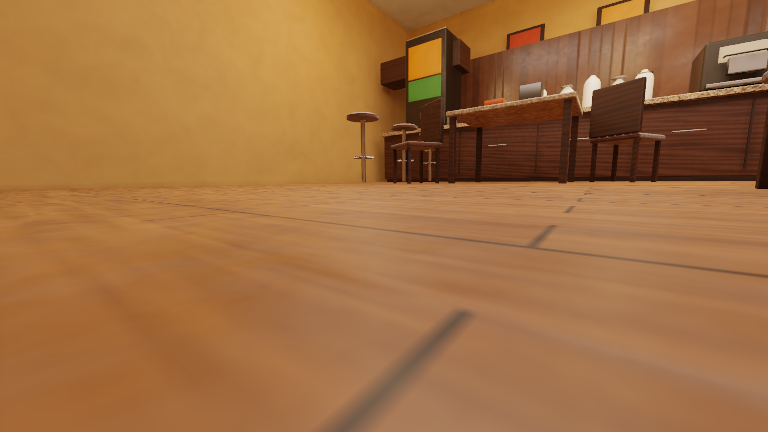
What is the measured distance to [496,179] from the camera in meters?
4.287

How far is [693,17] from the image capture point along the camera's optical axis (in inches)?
146.51

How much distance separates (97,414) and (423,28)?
7.388 metres

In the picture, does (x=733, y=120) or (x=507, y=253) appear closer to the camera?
(x=507, y=253)

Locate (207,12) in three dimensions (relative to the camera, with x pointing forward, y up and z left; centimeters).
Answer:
(319.9, 226.7, 196.7)

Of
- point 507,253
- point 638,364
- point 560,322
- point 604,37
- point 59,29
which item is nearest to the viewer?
point 638,364

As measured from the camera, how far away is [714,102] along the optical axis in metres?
2.908

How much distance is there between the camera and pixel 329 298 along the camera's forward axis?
127mm

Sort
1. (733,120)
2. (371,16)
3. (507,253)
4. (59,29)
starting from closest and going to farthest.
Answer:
(507,253)
(59,29)
(733,120)
(371,16)

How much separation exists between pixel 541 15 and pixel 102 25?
5.912 m

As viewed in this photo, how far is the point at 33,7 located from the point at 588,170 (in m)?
5.566

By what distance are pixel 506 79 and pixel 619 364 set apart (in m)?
6.012

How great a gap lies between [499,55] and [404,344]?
620.2 cm

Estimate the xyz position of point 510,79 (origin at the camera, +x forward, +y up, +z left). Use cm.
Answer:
(509.0, 242.0, -224.3)

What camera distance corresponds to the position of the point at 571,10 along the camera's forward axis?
4.612m

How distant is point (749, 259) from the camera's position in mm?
180

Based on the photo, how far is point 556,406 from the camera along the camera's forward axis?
0.066 metres

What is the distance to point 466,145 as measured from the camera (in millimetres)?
4484

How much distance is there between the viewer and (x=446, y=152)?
4.695 m

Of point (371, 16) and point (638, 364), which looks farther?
point (371, 16)

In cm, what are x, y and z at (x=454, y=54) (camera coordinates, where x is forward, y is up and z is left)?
(460.0, 258.8, -113.0)

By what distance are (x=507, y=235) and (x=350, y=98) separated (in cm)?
527.6

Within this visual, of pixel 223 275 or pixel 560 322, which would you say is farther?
pixel 223 275
